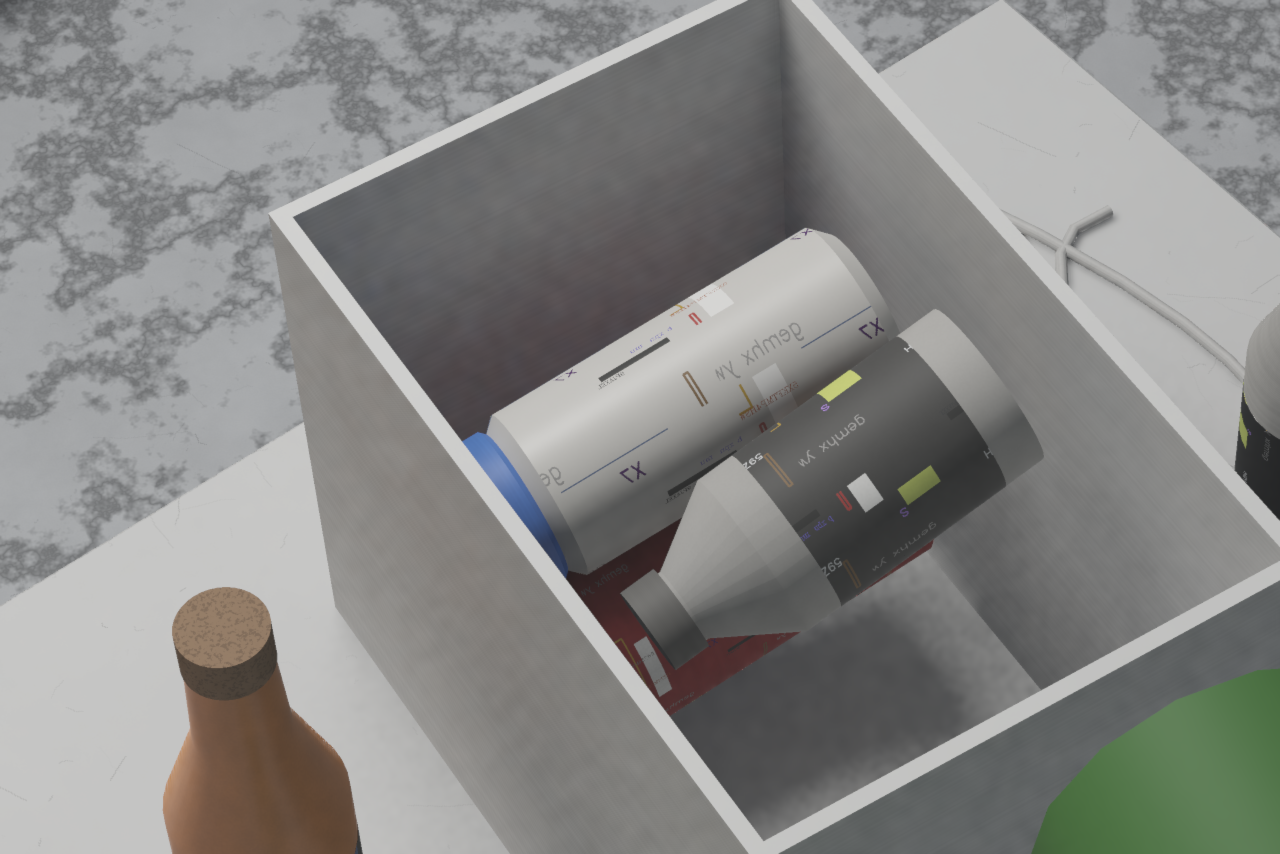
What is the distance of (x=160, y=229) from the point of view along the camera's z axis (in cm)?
261.5

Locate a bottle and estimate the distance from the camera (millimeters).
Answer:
[837,493], 1348 millimeters

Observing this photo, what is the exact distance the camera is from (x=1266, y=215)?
2583mm

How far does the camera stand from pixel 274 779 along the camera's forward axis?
1.341 m

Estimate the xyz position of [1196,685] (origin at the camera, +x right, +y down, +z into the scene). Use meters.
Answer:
(0.170, 0.079, 1.328)

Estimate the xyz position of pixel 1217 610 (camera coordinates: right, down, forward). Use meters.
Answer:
(0.174, 0.055, 1.305)

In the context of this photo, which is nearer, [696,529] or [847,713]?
[696,529]

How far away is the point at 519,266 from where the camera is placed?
150.3 centimetres

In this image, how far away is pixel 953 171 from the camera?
141.8cm

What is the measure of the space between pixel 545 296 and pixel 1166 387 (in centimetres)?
26.2

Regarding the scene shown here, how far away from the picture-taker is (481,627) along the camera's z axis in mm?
1416

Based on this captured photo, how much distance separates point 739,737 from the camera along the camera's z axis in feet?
5.071

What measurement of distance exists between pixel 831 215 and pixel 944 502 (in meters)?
0.196

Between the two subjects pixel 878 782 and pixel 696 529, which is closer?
pixel 878 782

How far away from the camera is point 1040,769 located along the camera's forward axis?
1.311 meters

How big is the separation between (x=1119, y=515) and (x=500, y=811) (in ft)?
0.811

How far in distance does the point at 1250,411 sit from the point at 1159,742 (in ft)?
1.456

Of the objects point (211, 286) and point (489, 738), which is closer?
point (489, 738)
